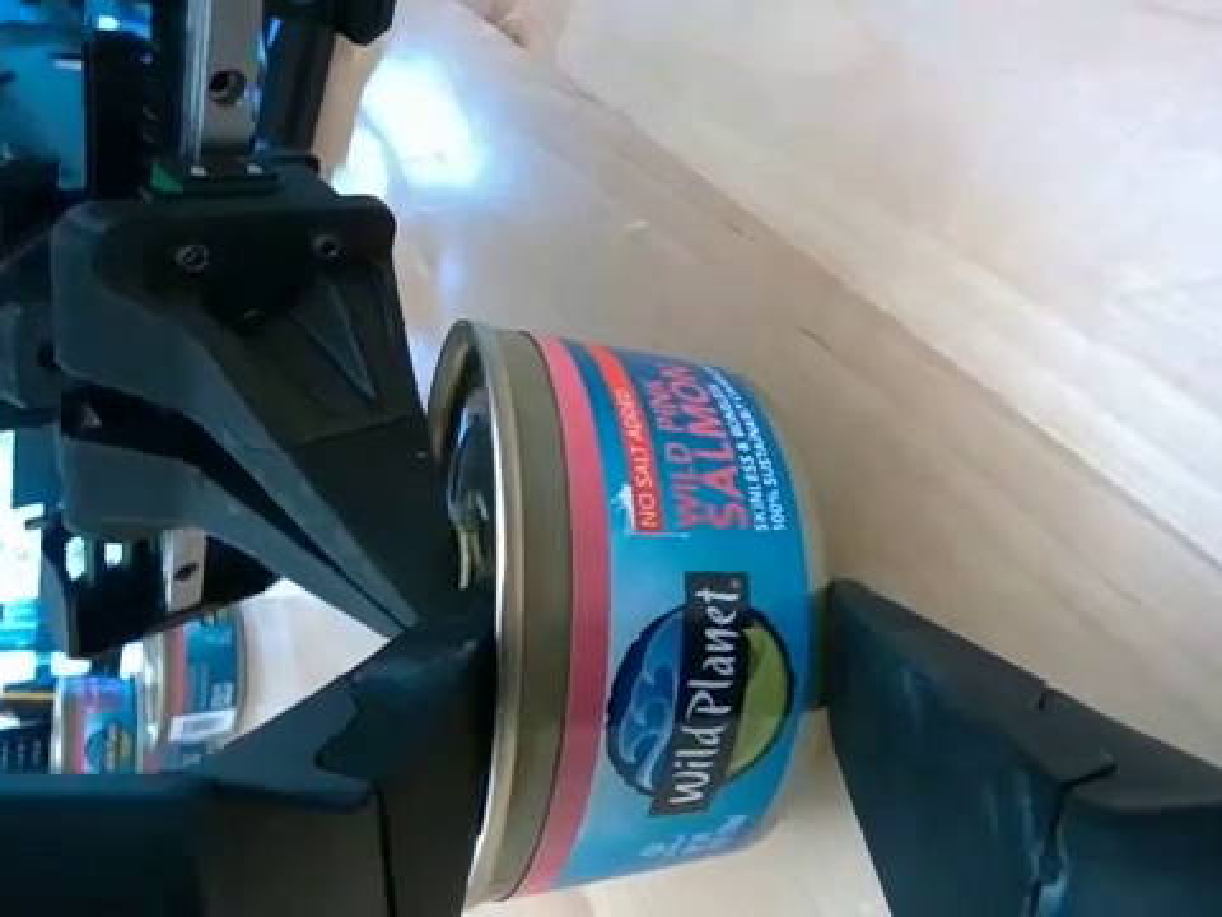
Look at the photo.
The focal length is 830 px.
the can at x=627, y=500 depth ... 0.095 meters.
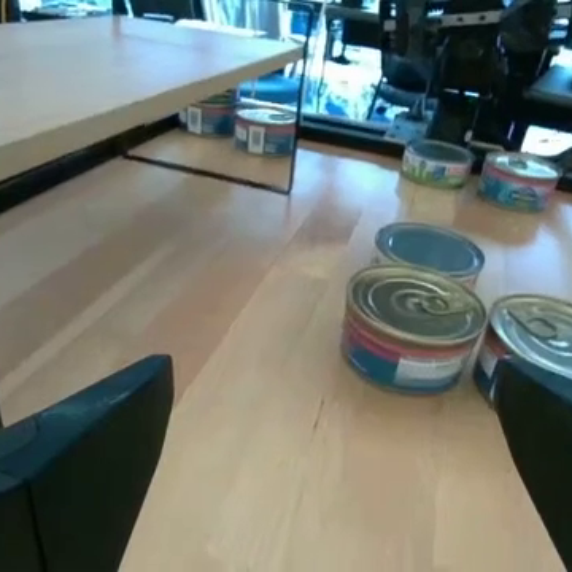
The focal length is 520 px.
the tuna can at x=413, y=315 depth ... 0.299 meters.
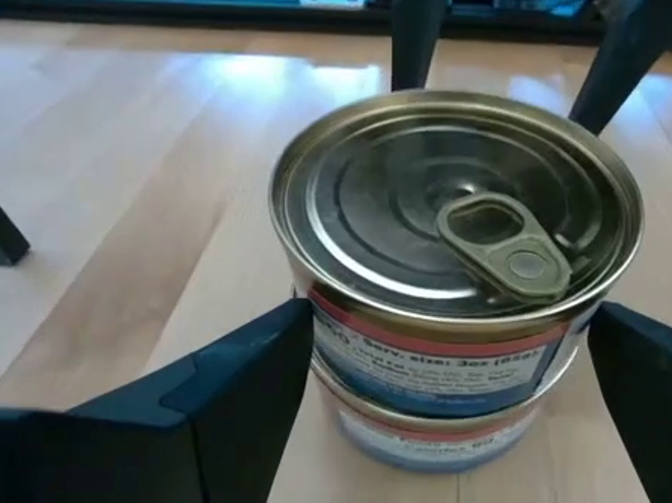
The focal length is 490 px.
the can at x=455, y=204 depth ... 0.108 meters.
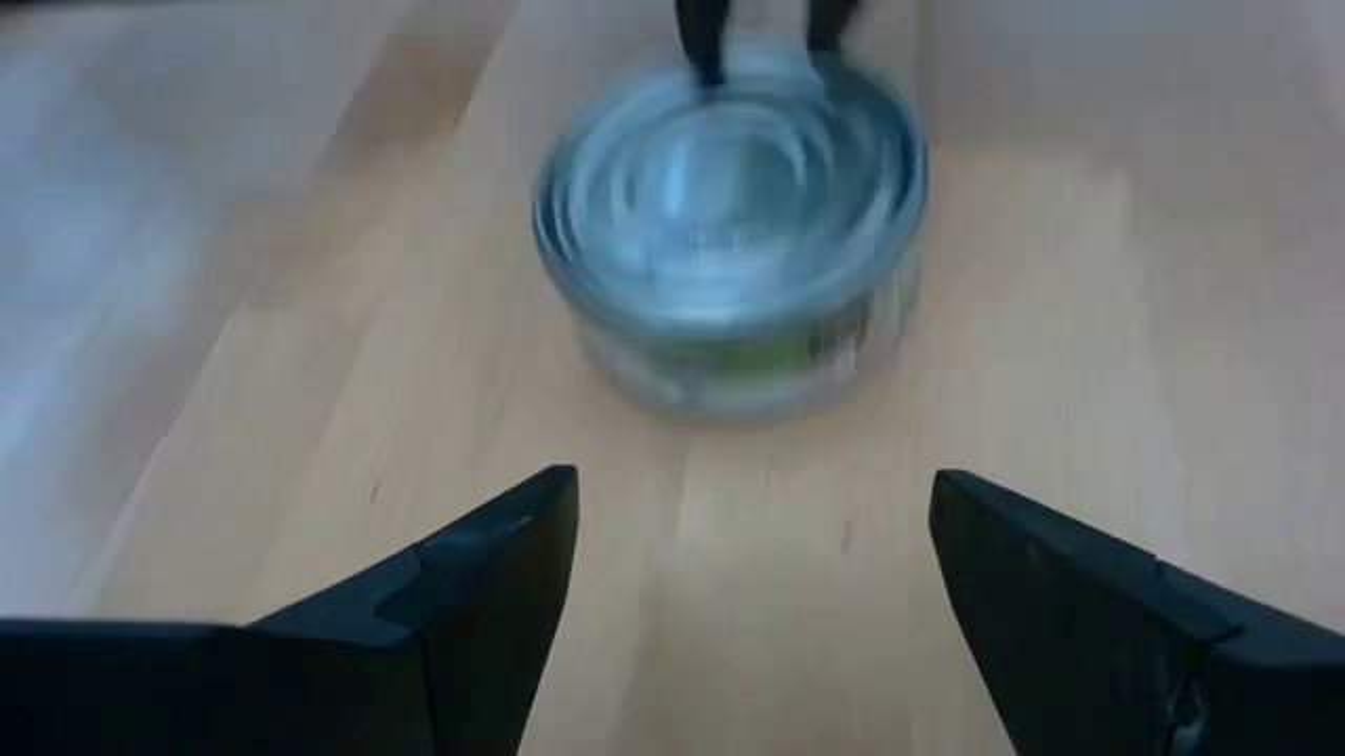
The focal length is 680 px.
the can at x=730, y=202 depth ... 0.142 meters.
